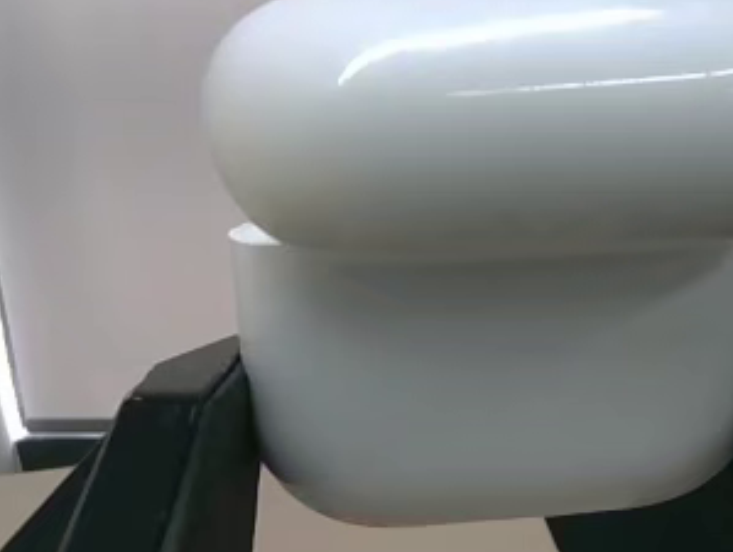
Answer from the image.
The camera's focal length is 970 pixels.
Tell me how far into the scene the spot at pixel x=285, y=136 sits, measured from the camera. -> 72 mm
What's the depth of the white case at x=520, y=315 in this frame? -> 85 mm
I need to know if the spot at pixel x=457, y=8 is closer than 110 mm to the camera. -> yes
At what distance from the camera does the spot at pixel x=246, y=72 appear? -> 74 mm
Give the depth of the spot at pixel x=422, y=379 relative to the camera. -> 87 mm
